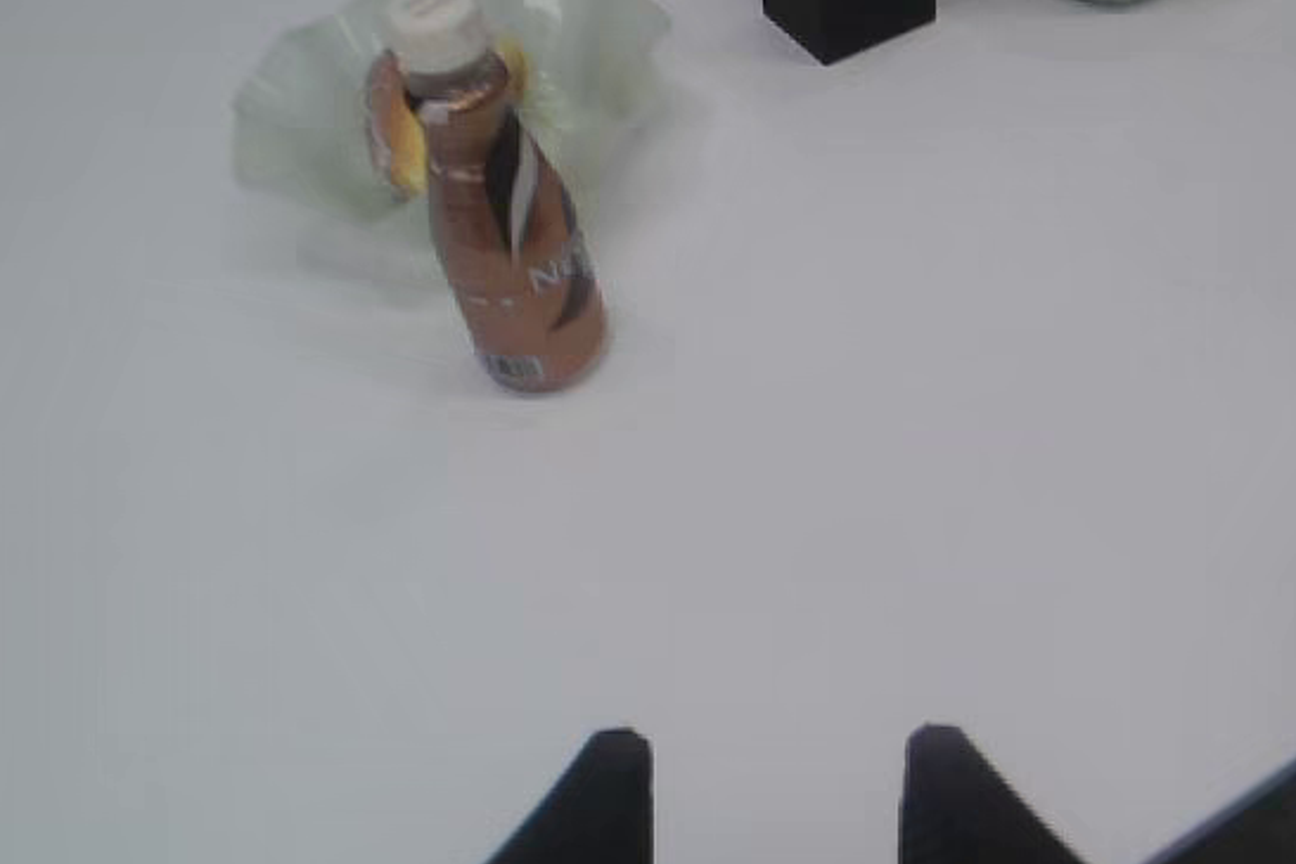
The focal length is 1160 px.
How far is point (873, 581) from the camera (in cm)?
41.9
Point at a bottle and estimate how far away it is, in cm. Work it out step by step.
Position in the image: (505, 230)
Opposite edges: (430, 205), (549, 166)
Size in pixels = √((549 − 430)² + (205 − 166)²) = 125 px
True size ≈ 4.6 cm
Depth = focal length × true size / size in pixels = 1160 × 4.6 / 125 = 42.7 cm
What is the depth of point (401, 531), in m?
0.46
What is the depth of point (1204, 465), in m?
0.43
